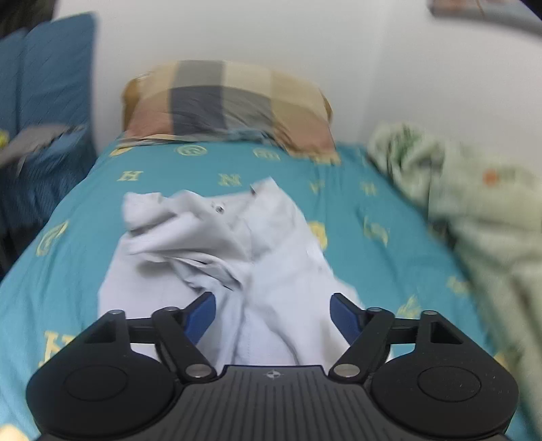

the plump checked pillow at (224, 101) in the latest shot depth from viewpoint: 0.682 m
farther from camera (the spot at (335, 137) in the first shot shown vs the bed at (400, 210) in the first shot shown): the spot at (335, 137) in the first shot shown
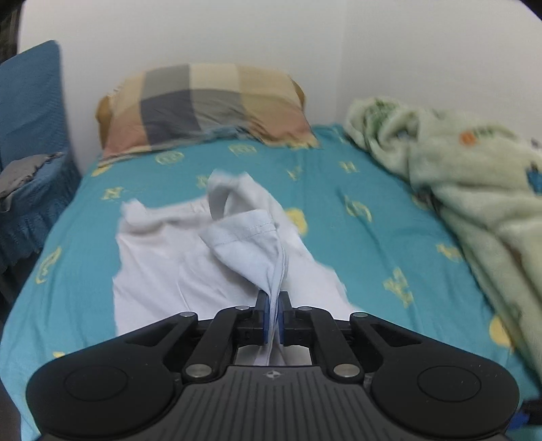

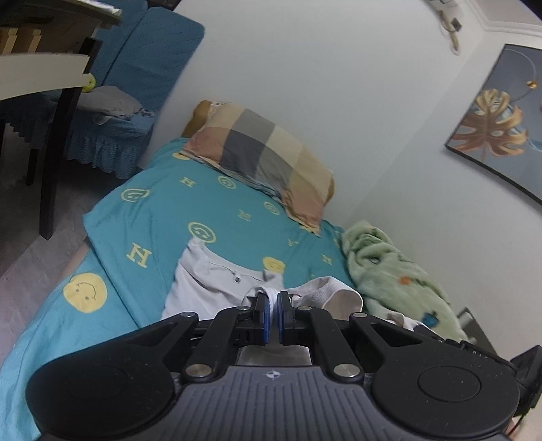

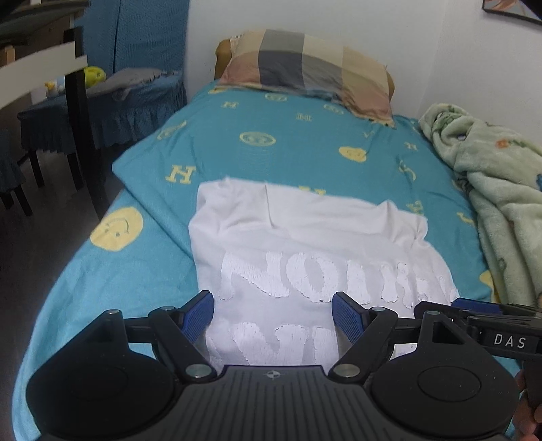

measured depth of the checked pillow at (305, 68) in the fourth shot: 0.806 m
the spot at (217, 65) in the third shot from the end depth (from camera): 0.748 m
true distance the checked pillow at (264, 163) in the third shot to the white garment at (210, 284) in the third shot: 0.732 m
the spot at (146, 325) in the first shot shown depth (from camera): 0.085 m
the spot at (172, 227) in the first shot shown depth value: 0.204 m
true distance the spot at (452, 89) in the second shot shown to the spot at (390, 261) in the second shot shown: 0.731 m
